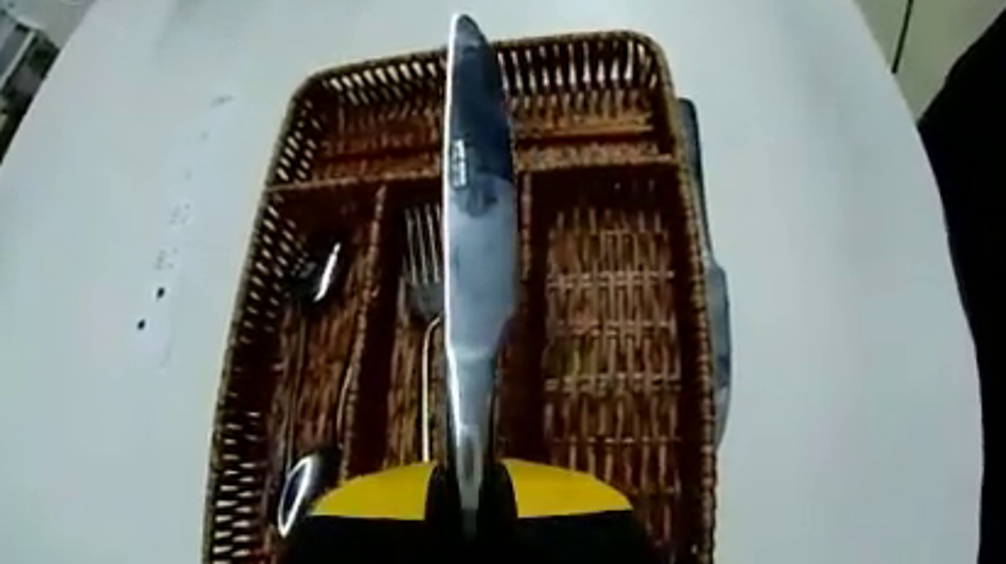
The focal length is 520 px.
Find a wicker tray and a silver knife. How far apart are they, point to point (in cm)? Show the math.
Wicker tray: pixel (604, 372), depth: about 25.7 cm
Silver knife: pixel (479, 147), depth: about 13.0 cm
Difference across the image: about 11.7 cm
Depth difference = 25.7 - 13.0 = 12.7 cm
Distance = sqrt(difference across the image^2 + depth difference^2) = sqrt(11.7^2 + 12.7^2) = 17.3 cm
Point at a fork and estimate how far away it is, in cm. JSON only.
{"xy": [426, 220], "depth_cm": 31.6}
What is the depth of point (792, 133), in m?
0.28
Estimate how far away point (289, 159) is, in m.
0.34
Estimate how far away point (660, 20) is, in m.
0.35
